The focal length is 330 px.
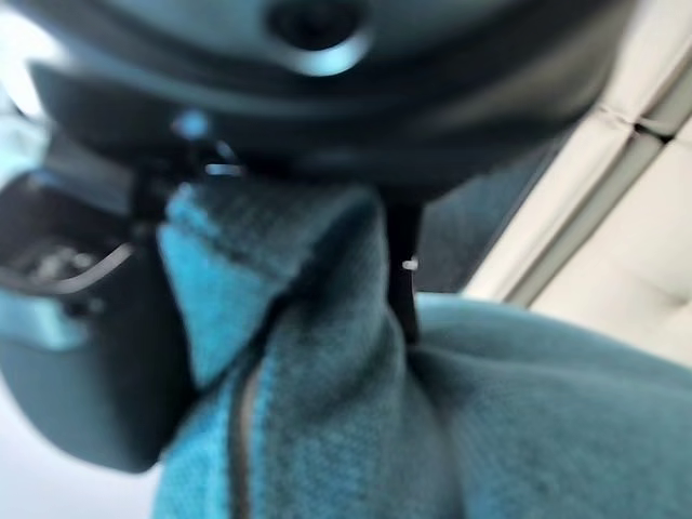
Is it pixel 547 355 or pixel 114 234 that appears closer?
pixel 114 234

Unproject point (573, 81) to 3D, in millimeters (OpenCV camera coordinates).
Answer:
(43, -36, 61)

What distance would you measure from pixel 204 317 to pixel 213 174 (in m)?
0.03

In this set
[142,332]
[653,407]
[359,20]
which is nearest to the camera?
[359,20]

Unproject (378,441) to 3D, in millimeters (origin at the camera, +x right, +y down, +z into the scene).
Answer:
(7, 37, 70)

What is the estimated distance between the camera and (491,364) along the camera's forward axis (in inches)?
4.01

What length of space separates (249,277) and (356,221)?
1.04 inches

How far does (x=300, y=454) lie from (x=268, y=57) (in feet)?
0.24

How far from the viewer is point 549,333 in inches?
5.04

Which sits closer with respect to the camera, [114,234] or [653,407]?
[114,234]

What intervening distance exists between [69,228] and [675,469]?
0.499ft

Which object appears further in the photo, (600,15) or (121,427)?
(121,427)

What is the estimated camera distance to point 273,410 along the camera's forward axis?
64 mm

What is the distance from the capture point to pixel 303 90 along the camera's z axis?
0.06 meters

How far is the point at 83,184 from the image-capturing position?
6.1 cm

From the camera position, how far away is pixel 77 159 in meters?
0.06

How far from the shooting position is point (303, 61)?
54 millimetres

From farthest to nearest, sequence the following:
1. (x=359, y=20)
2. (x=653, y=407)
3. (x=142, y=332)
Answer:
(x=653, y=407)
(x=142, y=332)
(x=359, y=20)

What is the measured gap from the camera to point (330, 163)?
64 mm

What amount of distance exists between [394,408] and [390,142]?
5.8 cm

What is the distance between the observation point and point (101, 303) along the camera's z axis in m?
0.06

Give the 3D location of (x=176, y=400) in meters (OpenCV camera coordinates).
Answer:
(-0.041, 0.031, 0.079)

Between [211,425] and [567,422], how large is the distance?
0.297 feet
